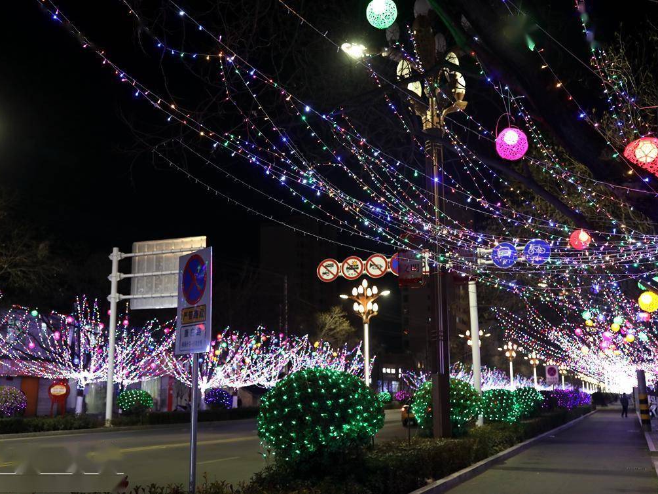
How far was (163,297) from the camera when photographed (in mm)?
21294

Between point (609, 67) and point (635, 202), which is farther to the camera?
point (609, 67)

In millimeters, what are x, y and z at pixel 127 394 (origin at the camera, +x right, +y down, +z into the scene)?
(-10088, 7376, 32777)

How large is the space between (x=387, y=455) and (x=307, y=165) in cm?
499

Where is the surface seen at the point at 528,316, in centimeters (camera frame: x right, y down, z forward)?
(1201, 417, 3941)

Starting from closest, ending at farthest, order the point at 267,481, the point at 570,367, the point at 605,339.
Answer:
1. the point at 267,481
2. the point at 605,339
3. the point at 570,367

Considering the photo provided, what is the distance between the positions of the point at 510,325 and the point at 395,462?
123ft

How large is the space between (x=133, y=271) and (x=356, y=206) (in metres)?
12.0

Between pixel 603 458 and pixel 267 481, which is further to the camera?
pixel 603 458

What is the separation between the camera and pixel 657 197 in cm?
727

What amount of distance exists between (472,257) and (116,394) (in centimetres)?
3141

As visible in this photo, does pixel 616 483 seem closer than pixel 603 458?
Yes

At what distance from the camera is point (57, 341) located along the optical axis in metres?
37.1

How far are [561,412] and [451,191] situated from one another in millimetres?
18282

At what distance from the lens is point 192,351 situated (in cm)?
665

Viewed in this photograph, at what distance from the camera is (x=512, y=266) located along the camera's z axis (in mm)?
17362

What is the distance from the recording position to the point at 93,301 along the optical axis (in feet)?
118

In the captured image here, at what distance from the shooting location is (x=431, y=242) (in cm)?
1442

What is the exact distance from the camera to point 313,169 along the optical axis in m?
11.7

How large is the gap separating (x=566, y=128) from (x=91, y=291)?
109 ft

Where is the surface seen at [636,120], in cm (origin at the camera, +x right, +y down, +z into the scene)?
(641, -264, 1360)

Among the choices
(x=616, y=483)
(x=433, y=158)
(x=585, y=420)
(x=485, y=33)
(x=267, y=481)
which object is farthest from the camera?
(x=585, y=420)

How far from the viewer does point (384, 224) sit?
16.4 meters
